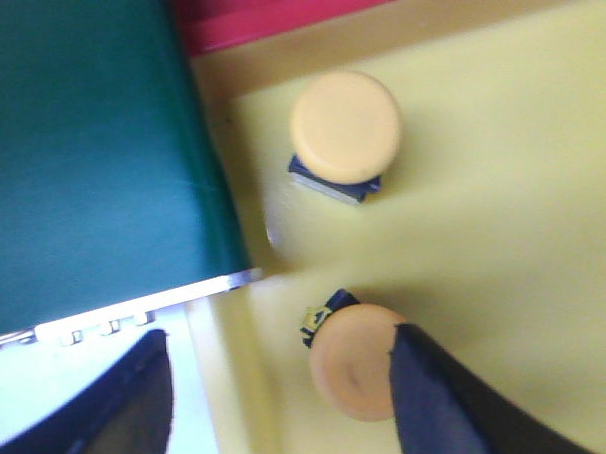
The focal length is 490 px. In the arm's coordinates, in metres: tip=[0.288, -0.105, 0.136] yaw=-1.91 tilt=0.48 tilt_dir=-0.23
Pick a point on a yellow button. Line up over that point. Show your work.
Yellow button: pixel (345, 118)
Spot straight below the gripper: (305, 330)
Error right in the picture ≈ 0.017 m
Error up in the picture ≈ 0.075 m
Picture right, in the arm's axes = (cos(yaw), sin(yaw)) = (cos(-1.91), sin(-1.91)) = (-0.333, -0.943)
Picture up, in the arm's axes = (-sin(yaw), cos(yaw)) = (0.943, -0.333)
Move = error right · picture right + error up · picture up = 0.017 · (-0.333, -0.943) + 0.075 · (0.943, -0.333) = (0.065, -0.041) m
Target = tip + move = (0.288, -0.105) + (0.065, -0.041) = (0.353, -0.146) m
Distance to move = √(0.065² + (-0.041)²) = 0.077 m
Lined up before the move (within 0.02 m)? 0.077 ≥ 0.02, so no
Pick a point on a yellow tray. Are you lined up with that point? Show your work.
Yellow tray: pixel (479, 242)
Spot straight below the gripper: (305, 330)
Error right in the picture ≈ 0.084 m
Error up in the picture ≈ 0.038 m
Picture right, in the arm's axes = (cos(yaw), sin(yaw)) = (cos(-1.91), sin(-1.91)) = (-0.333, -0.943)
Picture up, in the arm's axes = (-sin(yaw), cos(yaw)) = (0.943, -0.333)
Move = error right · picture right + error up · picture up = 0.084 · (-0.333, -0.943) + 0.038 · (0.943, -0.333) = (0.008, -0.092) m
Target = tip + move = (0.288, -0.105) + (0.008, -0.092) = (0.296, -0.197) m
Distance to move = √(0.008² + (-0.092)²) = 0.092 m
Lined up (within 0.02 m)? 0.092 ≥ 0.02, so no
